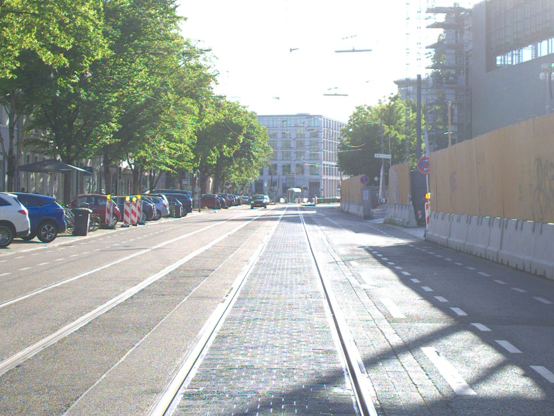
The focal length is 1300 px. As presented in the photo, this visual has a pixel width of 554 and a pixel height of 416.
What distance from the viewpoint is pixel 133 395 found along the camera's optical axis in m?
9.73

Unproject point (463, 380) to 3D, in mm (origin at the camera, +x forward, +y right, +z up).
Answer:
(10867, 1559, -1433)

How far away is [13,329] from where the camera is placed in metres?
14.4

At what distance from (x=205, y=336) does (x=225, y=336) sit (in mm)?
532

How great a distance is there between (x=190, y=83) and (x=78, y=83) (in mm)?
22404

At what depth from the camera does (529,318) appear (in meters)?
16.4

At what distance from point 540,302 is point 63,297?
6.86m

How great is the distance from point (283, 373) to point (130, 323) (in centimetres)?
455

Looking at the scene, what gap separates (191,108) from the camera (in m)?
71.4

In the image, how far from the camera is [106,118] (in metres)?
57.4

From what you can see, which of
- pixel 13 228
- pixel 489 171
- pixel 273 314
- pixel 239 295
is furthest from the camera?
pixel 13 228

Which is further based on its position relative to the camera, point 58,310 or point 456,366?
point 58,310

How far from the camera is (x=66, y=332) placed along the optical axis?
1439cm

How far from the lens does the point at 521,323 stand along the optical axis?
15737mm

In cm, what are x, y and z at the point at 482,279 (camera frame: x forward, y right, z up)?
(2338, 370, -128)

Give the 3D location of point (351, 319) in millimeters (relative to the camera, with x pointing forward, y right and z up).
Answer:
(15321, 878, -1312)

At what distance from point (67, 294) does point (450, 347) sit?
7970 mm

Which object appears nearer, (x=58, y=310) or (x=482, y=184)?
(x=58, y=310)

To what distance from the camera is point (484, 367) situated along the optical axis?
11589 mm

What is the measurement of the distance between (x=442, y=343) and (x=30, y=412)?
5.49 meters

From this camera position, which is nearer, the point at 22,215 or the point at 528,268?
the point at 528,268

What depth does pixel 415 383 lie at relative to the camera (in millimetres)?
10456

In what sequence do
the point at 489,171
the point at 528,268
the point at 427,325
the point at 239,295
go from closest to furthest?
1. the point at 427,325
2. the point at 239,295
3. the point at 528,268
4. the point at 489,171
